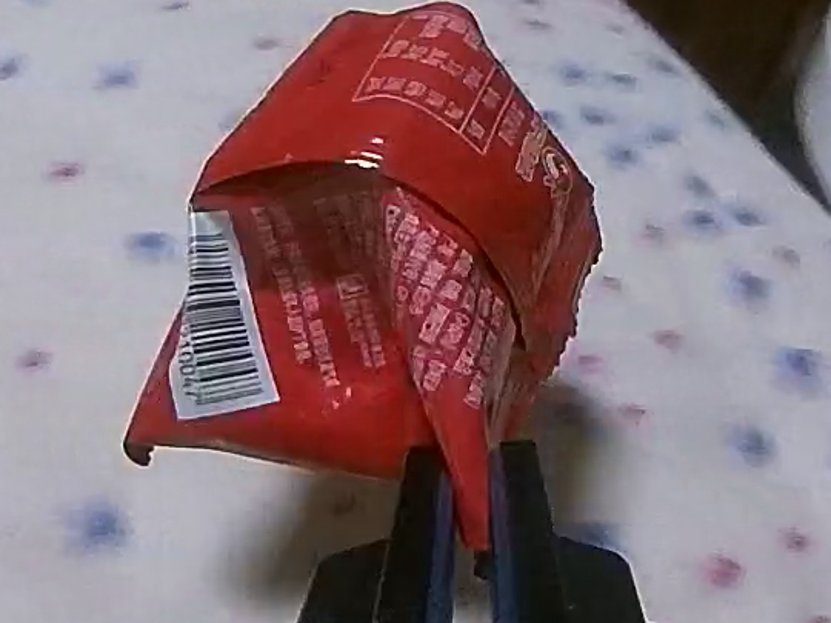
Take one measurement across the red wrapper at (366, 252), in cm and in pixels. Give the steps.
True size ≈ 6.1 cm
Edge pixels: (191, 204), (574, 309)
Size in pixels = √((574 − 191)² + (309 − 204)²) = 397 px
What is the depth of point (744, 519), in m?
0.197
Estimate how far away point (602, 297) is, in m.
0.235
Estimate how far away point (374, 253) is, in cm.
12.8
